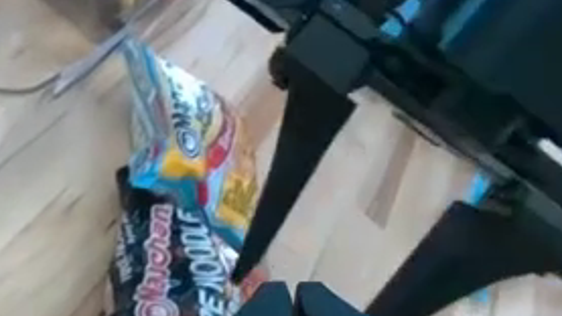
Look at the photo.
Is distance camera to the point at 272,270 smaller than 20 cm? Write 1 for yes and 0 for no.
0
Of the point at 55,314 and the point at 177,5, which lies nearer to the camera?
The point at 55,314.
closer one? the point at 100,209 / the point at 49,298
The point at 49,298.
Estimate depth: the point at 11,144. I need it in centimeters.
40.4 cm.
If I drew a straight line from the point at 55,314 to the point at 49,298, how long would it be? I need it in centimeters.
1.0 cm.
